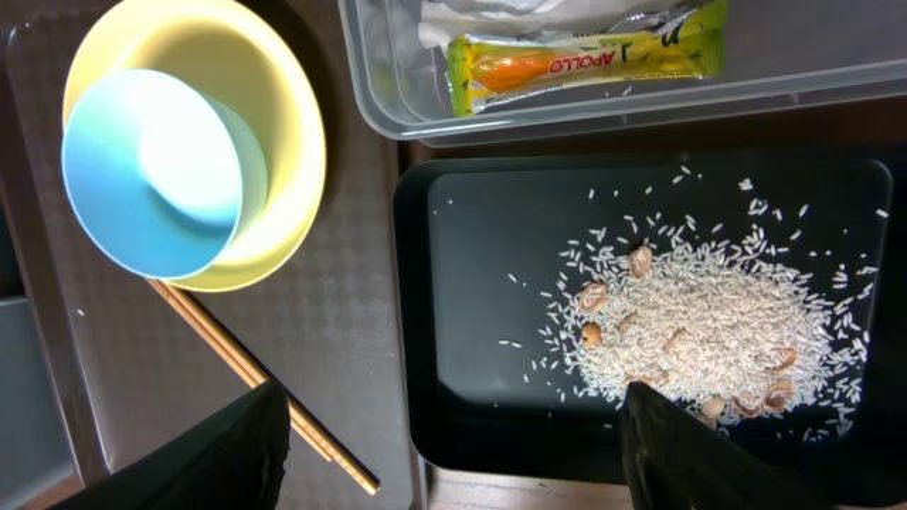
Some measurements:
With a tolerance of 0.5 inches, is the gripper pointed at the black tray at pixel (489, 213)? no
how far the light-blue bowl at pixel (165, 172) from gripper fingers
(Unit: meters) 0.301 meters
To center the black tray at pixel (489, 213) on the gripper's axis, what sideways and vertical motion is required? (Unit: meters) right: 0.023 meters / down: 0.023 meters
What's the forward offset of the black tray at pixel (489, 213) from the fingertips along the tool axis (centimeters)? 19.3 centimeters
